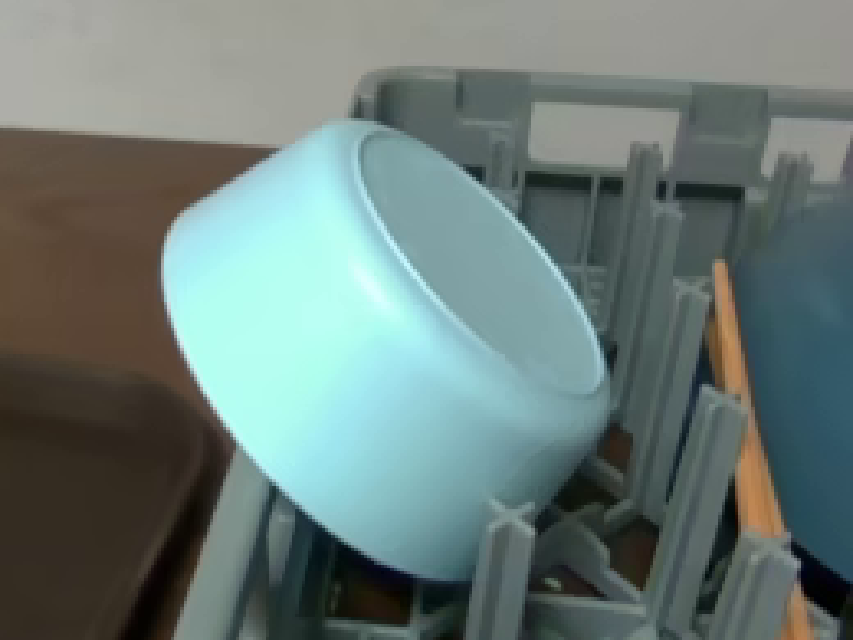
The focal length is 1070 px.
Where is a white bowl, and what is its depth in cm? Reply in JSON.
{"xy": [378, 320], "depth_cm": 21.8}
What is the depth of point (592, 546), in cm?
31.8
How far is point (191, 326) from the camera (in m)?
0.23
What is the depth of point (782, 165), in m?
0.43
